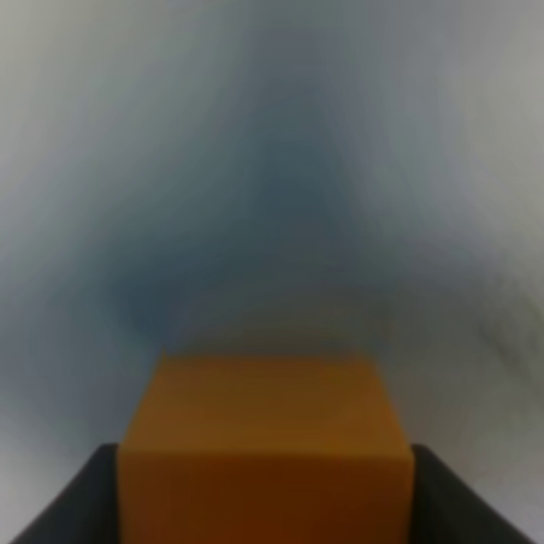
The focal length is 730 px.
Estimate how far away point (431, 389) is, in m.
0.146
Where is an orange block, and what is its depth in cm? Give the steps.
Position in the image: (265, 466)
Endpoints: (118, 466), (413, 466)
Apparent size = 413 − 118 = 295 px
Actual size ≈ 4.0 cm
Distance = focal length × actual size ÷ apparent size = 730 × 4.0 ÷ 295 = 9.9 cm
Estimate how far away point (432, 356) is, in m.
0.145
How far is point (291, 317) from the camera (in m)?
0.144
